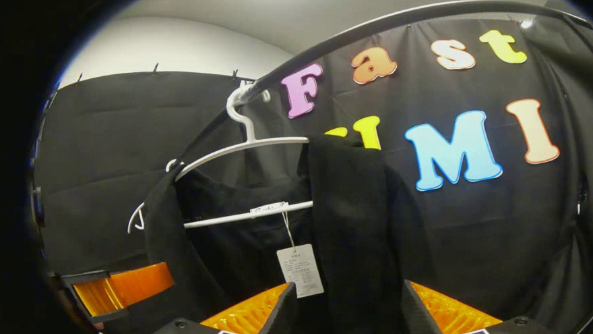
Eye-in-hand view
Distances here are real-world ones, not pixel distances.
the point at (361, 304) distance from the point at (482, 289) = 762 millimetres
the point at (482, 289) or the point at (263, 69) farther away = the point at (263, 69)
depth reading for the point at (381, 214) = 240 millimetres
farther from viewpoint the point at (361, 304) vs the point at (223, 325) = the point at (361, 304)
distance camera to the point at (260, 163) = 1212 millimetres
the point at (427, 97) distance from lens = 738 millimetres
